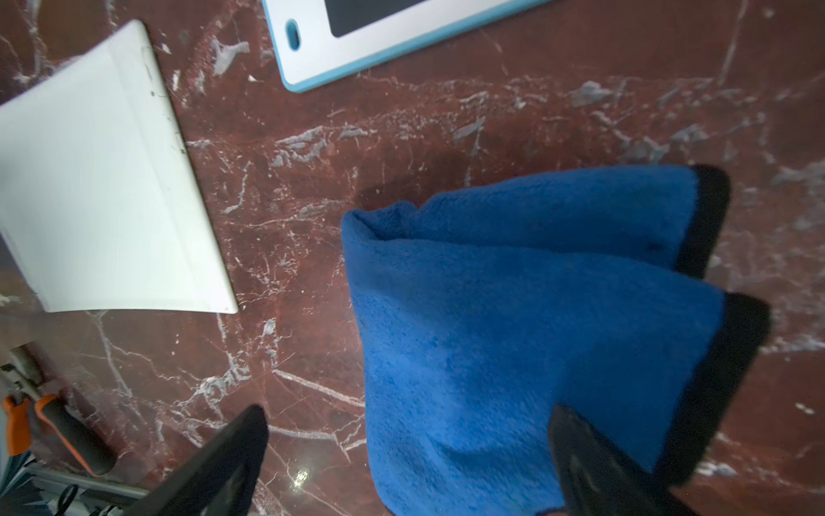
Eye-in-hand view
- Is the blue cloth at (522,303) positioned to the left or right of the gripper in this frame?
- right
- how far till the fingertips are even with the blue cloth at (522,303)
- roughly 1.6 cm
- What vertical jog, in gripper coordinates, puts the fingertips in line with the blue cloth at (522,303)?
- 3.2 cm up
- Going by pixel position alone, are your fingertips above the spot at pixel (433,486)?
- yes
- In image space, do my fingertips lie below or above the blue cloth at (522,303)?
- below
